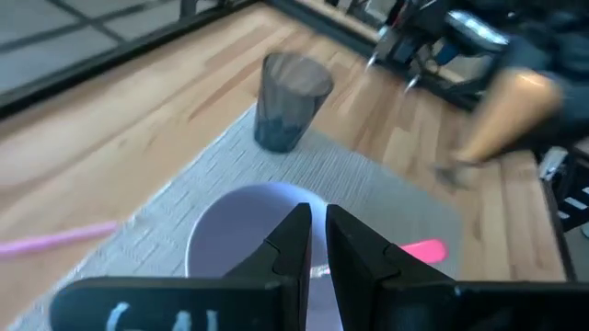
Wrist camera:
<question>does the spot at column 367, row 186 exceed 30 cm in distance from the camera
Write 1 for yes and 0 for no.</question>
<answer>1</answer>
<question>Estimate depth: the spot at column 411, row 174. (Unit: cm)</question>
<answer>About 49.6 cm.</answer>
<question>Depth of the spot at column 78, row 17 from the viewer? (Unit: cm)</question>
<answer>About 204.2 cm.</answer>
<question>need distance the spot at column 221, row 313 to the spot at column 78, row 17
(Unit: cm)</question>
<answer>About 272.5 cm.</answer>
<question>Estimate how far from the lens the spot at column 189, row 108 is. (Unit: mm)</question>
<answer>About 435 mm.</answer>
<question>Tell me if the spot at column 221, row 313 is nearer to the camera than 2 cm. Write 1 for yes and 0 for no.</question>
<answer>0</answer>
